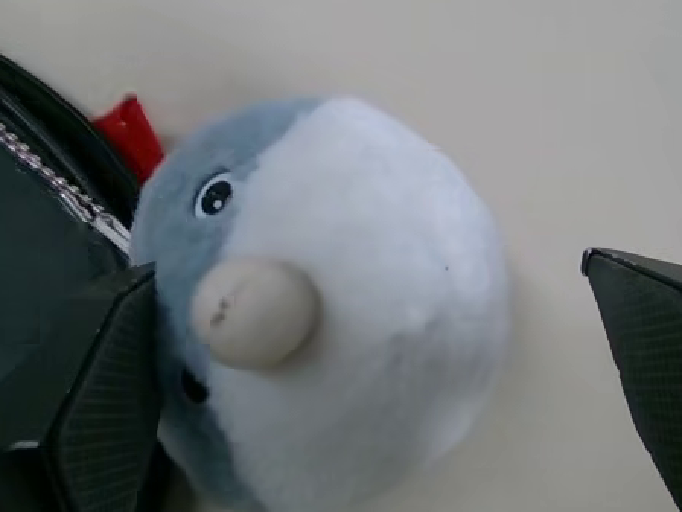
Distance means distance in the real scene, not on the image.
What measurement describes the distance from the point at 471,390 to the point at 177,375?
0.165 ft

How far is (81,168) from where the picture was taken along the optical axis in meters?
0.156

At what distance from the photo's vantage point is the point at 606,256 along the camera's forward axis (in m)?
0.101

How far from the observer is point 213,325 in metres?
0.084

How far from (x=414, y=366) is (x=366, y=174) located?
0.033 m

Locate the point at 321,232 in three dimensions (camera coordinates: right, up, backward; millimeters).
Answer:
(-3, 4, -96)

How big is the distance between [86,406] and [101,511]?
0.043 feet

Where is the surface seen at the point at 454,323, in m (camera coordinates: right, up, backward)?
(0.018, -0.011, -0.098)

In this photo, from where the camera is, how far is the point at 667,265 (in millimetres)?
92

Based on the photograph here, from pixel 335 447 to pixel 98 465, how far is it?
0.037 meters

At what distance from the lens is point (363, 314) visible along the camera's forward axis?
3.56 inches

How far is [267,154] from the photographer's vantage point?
109 mm

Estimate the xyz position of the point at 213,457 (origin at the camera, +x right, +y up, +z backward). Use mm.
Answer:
(-21, -33, -99)

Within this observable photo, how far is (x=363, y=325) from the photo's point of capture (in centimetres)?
9.0

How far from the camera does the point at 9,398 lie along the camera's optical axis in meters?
0.064

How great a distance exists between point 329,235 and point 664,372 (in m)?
0.051

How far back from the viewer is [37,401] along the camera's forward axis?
64 millimetres

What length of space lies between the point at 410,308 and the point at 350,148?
0.107ft
